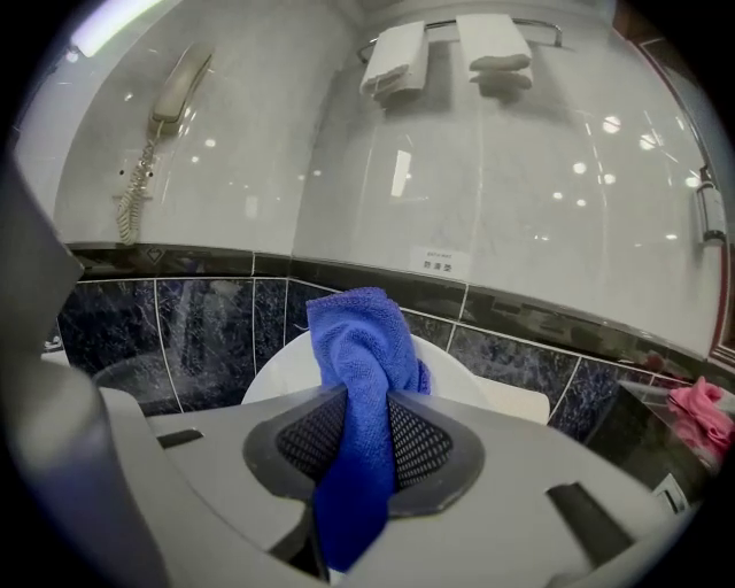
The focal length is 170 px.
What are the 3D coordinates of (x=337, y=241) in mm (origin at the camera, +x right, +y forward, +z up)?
(-73, 385, 133)

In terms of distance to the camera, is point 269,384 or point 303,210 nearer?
point 269,384

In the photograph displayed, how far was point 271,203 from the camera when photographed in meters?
0.382

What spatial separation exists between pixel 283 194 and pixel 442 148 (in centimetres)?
39.7

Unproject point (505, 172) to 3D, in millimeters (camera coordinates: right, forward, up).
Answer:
(224, 203, 208)

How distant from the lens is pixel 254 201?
0.343 meters

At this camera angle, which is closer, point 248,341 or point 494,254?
point 494,254

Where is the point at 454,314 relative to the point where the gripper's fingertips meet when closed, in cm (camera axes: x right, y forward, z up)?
(14.8, 16.3, 2.9)

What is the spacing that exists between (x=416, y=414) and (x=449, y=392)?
0.042 m

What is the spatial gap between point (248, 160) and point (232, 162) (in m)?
0.041

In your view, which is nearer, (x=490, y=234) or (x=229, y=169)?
(x=490, y=234)

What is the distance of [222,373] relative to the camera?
1.170 feet

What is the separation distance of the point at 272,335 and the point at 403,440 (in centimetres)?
51.3

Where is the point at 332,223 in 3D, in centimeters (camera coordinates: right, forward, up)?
(-8.7, 38.9, 18.1)

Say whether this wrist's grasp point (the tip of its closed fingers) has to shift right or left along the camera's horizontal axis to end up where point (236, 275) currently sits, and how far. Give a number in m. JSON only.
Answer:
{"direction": "left", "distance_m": 0.310}

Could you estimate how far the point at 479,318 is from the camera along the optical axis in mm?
249

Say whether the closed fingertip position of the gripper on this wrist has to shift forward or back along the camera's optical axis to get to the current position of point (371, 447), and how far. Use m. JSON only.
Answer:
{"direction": "back", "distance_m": 0.022}

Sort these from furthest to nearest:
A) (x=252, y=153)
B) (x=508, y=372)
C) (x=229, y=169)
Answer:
(x=252, y=153), (x=229, y=169), (x=508, y=372)

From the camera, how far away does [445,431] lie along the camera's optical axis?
0.174 feet

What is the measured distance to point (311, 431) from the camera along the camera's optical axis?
0.215 ft

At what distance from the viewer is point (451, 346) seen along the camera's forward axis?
0.904 ft

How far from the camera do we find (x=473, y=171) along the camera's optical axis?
0.229m

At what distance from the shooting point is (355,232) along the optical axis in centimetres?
35.8

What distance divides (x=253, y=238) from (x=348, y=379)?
17.11 inches

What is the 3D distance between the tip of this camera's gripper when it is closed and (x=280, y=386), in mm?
97

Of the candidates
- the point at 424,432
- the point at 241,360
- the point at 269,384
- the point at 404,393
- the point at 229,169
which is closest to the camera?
the point at 424,432

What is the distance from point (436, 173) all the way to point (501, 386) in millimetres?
368
